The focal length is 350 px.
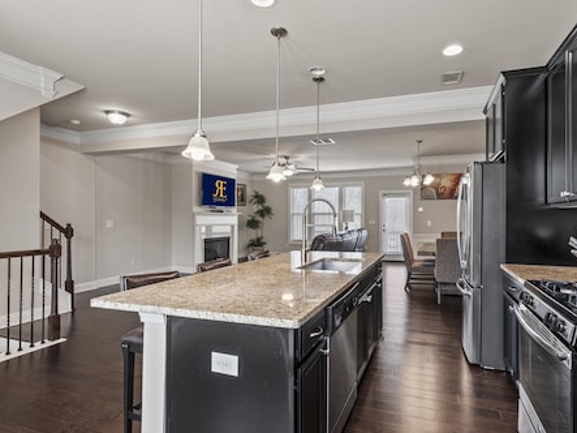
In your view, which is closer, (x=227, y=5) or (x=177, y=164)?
(x=227, y=5)

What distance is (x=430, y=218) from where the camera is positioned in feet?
29.2

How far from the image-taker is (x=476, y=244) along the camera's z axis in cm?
283

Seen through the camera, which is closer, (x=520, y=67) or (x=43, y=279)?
(x=520, y=67)

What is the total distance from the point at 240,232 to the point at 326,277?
328 inches

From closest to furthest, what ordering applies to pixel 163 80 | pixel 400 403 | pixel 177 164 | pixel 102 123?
1. pixel 400 403
2. pixel 163 80
3. pixel 102 123
4. pixel 177 164

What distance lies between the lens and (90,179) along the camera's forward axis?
6.19m

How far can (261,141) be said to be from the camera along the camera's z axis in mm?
4994

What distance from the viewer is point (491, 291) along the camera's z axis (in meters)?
2.80

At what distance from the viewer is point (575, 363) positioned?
1.19 m

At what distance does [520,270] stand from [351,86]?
2427 millimetres

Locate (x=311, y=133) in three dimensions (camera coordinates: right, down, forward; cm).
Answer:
(32, -105, 446)

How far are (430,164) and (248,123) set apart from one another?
538cm

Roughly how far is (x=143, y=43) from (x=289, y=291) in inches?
97.8

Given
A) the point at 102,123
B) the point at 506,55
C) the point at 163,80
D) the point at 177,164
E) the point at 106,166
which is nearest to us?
the point at 506,55

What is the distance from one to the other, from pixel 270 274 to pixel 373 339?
48.6 inches

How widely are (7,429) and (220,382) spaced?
5.50ft

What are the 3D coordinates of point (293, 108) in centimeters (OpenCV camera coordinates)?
(9, -136, 446)

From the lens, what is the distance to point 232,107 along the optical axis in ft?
14.9

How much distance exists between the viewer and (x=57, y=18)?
2.73m

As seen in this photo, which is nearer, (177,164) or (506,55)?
(506,55)

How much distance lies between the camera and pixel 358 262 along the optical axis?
2.93 metres

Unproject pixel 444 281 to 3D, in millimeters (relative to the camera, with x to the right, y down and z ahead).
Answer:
(2296, 941, 4913)
